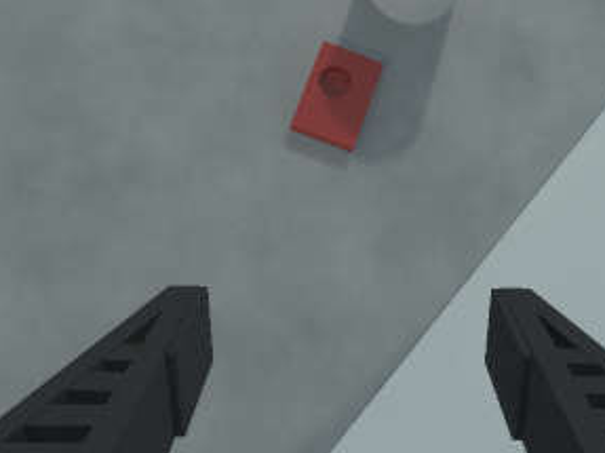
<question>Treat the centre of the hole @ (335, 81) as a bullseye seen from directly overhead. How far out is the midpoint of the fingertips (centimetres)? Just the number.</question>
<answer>15.3</answer>
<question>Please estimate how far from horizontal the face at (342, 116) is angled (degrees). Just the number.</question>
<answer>0</answer>
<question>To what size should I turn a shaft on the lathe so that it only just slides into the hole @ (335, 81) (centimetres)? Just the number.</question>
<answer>2.4</answer>
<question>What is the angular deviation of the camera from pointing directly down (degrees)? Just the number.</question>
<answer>6</answer>
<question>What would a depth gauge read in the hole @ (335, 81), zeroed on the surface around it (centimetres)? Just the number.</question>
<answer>0.8</answer>
